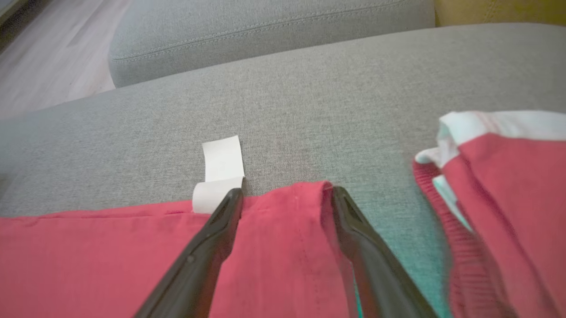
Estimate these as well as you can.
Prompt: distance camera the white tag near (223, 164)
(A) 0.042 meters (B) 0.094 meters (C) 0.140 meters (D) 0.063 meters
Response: (C)

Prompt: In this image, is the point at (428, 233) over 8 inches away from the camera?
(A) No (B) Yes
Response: (A)

